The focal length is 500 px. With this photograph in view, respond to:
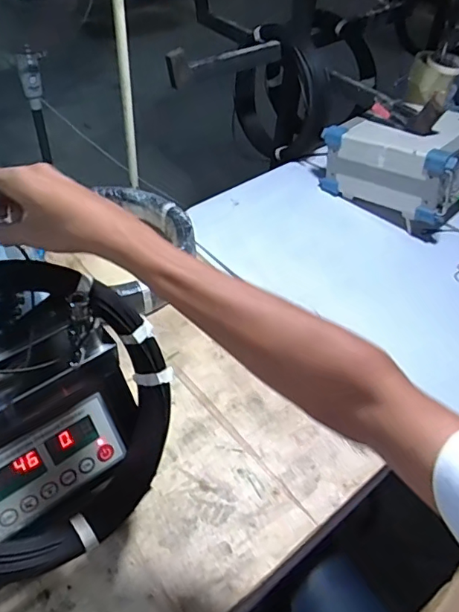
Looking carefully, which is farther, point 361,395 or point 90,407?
point 90,407

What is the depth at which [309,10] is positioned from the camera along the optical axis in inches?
44.19

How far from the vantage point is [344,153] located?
3.648 ft

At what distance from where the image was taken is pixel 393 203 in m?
1.097

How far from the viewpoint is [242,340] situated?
0.410 m

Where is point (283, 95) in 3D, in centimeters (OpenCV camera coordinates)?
(14.6, -57.6, 136.1)

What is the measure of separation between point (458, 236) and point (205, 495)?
0.812 meters

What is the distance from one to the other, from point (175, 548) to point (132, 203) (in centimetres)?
64.1

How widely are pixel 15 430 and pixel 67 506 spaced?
0.109 meters

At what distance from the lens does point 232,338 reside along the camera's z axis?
413 mm

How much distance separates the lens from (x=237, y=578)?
1.955 ft

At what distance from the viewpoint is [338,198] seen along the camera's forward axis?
3.852 ft

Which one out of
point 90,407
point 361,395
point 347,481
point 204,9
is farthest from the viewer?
point 204,9

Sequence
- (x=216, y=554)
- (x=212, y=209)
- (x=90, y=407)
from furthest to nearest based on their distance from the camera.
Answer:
(x=212, y=209)
(x=216, y=554)
(x=90, y=407)

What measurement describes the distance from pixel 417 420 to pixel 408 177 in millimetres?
792

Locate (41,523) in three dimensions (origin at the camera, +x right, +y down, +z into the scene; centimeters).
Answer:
(-20.1, 23.3, 53.5)

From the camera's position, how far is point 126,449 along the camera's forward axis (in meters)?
0.570

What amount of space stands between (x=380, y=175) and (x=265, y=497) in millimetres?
731

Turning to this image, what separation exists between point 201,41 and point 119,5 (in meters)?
1.384

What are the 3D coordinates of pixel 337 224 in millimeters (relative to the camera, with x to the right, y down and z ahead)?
(243, -184, 1131)

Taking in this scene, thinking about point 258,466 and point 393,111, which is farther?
point 393,111

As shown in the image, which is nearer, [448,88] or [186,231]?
[186,231]

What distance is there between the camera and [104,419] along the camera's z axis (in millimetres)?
549
